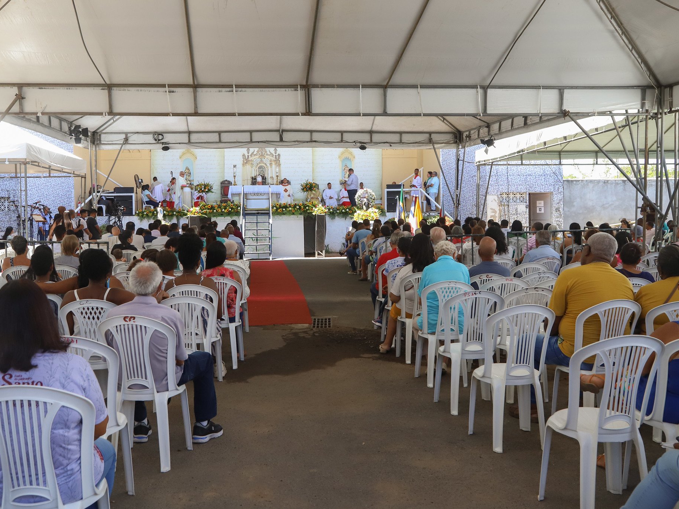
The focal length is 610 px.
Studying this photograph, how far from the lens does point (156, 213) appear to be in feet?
60.9

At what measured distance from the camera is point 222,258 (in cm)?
599

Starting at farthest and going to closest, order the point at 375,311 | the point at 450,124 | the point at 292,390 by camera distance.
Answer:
the point at 450,124
the point at 375,311
the point at 292,390

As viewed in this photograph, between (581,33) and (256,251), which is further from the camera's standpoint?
(256,251)

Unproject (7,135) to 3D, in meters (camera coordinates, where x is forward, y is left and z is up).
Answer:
(10.78, 5.83, 2.08)

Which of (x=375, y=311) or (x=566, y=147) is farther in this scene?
(x=566, y=147)

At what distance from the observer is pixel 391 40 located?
8.93 m

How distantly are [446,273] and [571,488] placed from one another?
2327mm

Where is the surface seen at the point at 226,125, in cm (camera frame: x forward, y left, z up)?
(1561, 288, 327)

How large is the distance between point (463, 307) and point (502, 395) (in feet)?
3.01

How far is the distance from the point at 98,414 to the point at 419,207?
45.0ft

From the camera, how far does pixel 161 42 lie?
8591mm

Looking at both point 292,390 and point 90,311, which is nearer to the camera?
point 90,311

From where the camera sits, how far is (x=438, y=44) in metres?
9.12

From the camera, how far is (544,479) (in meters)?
3.12

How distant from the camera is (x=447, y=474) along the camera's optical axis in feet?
11.3

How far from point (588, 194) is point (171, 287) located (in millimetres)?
19577

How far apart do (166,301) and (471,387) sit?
226 centimetres

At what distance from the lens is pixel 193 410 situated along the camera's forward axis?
462 centimetres

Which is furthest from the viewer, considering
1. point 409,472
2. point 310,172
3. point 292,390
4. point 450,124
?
point 310,172

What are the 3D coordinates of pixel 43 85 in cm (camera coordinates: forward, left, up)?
(917, 442, 252)

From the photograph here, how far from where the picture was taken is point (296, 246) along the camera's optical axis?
60.4ft

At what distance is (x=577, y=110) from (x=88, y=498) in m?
9.73
